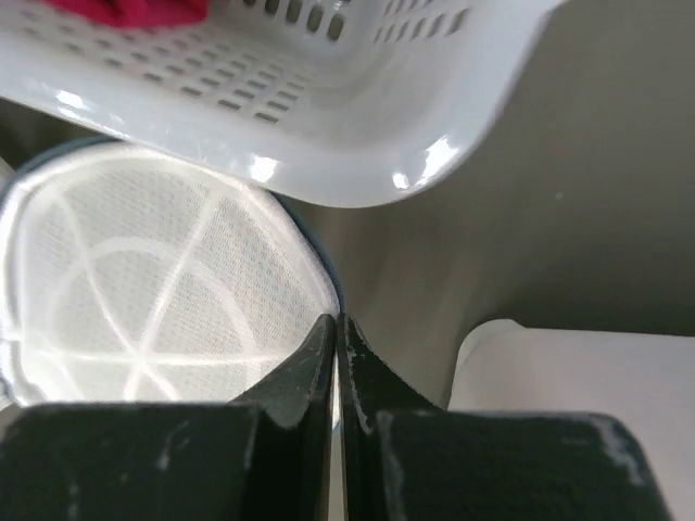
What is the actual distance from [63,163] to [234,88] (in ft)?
0.25

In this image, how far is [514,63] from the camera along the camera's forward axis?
95 millimetres

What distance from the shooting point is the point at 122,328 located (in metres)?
0.16

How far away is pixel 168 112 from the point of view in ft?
0.32

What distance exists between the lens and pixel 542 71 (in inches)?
7.50

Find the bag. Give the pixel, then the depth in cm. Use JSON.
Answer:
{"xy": [163, 293], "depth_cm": 15.8}

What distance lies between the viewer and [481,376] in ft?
0.68

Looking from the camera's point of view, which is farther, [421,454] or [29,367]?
[29,367]

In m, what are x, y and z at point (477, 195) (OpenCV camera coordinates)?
(0.064, -0.034, 0.211)

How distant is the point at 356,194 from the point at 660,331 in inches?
8.93

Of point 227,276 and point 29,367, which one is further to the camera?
point 29,367

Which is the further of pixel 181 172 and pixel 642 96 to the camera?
pixel 642 96

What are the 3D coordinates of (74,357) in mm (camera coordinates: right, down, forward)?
(-110, 38, 170)

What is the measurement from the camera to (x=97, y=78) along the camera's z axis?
96 millimetres

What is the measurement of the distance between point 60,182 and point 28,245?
0.03 m

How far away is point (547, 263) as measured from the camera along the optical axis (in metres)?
0.22

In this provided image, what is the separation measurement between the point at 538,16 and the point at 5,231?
18.8 cm

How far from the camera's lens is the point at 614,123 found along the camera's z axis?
0.652 ft
